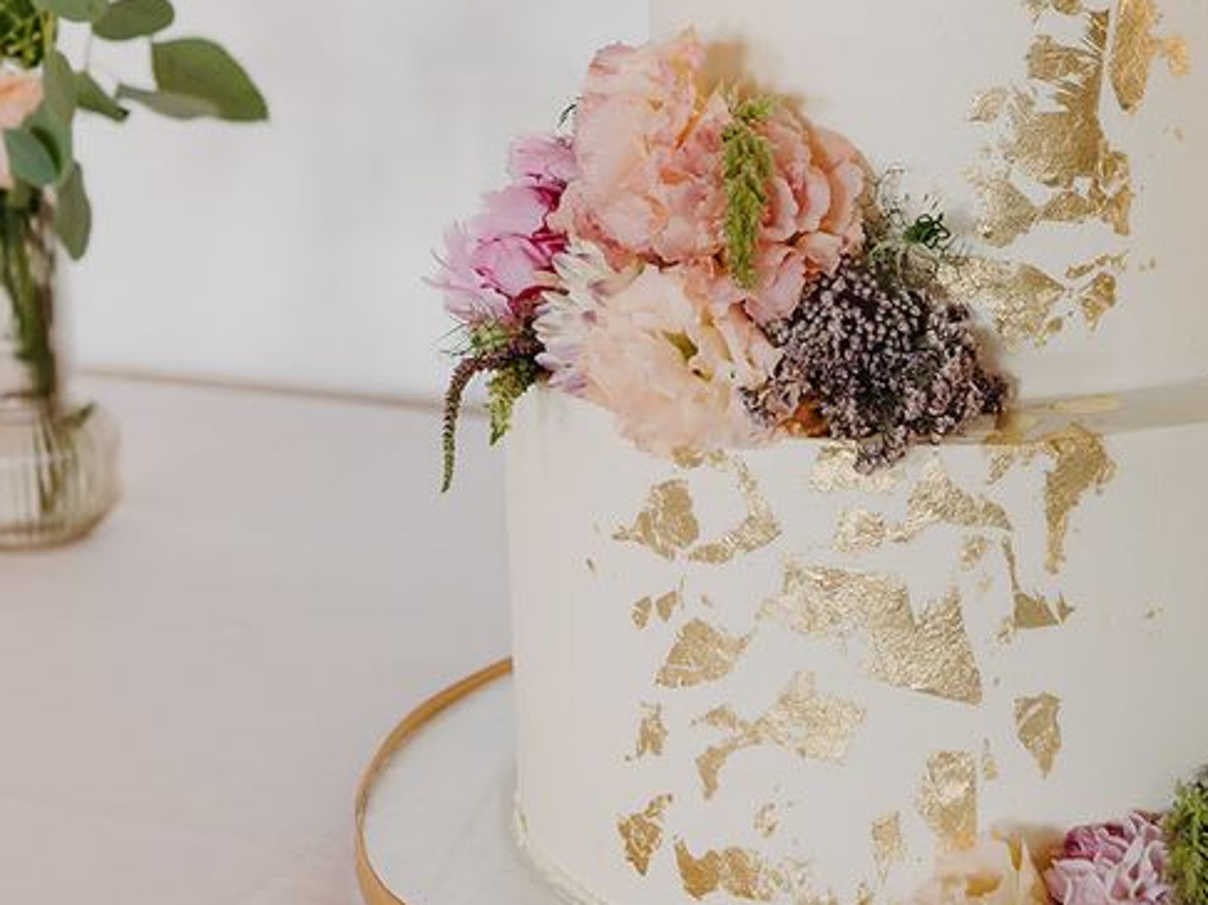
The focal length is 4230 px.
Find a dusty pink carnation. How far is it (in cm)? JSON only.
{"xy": [684, 180], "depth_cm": 100.1}
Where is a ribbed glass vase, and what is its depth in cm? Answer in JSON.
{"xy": [26, 416], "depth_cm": 142.1}
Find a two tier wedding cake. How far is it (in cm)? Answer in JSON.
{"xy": [980, 359], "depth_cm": 102.1}
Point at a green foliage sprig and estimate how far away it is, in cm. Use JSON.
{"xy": [1199, 893], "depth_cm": 99.9}
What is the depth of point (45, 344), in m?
1.419
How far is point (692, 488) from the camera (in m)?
1.021
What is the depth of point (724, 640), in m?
1.027
